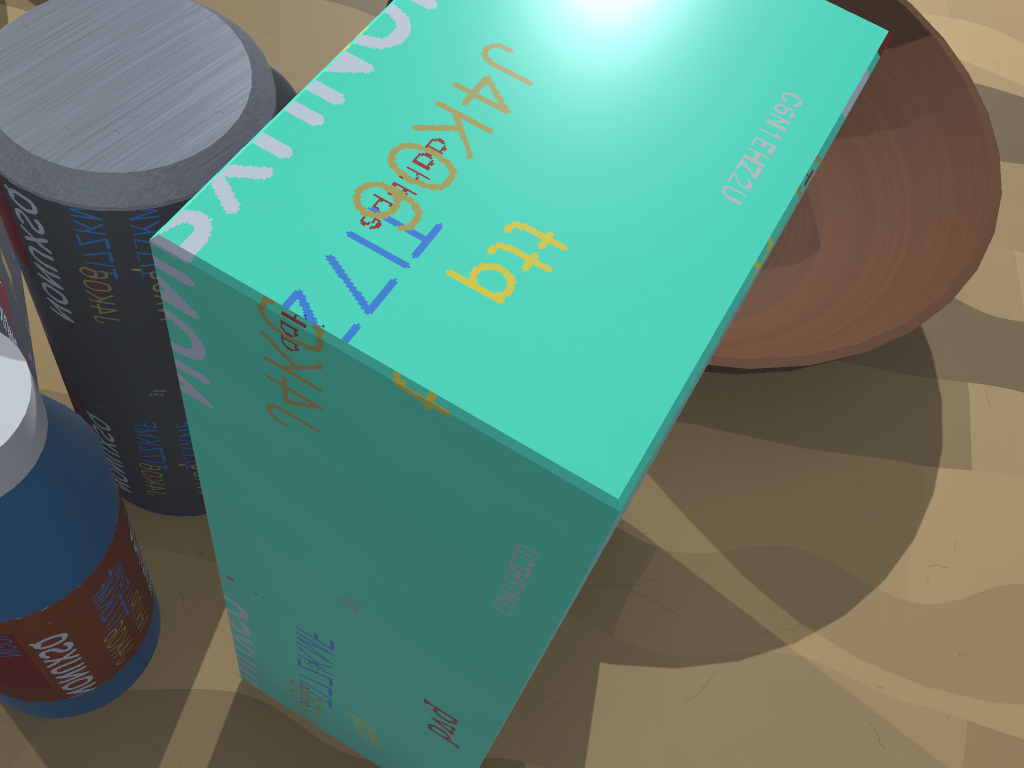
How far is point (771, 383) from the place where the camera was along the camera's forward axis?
0.346m

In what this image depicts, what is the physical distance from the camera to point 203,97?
195mm

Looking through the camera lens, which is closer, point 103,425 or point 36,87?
point 36,87

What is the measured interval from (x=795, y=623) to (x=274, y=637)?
0.148 metres

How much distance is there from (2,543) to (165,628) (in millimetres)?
95

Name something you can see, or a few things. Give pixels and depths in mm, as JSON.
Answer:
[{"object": "can", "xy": [104, 186], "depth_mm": 184}]

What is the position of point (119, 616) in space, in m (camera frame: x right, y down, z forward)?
(-0.084, 0.050, 0.240)

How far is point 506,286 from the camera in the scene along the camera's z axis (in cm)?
13.1

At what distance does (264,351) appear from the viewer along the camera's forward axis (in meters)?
0.134

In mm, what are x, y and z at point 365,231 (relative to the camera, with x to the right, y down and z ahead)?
(-17, -18, 132)

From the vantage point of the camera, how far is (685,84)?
0.501 feet

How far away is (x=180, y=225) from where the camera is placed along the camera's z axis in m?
0.128

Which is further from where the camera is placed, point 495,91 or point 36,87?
point 36,87

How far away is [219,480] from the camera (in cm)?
17.6

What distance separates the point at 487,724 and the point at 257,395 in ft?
0.282

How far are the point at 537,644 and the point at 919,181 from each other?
26.2 cm

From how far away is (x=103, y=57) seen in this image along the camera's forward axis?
196 mm

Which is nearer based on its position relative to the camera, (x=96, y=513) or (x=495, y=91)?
(x=495, y=91)
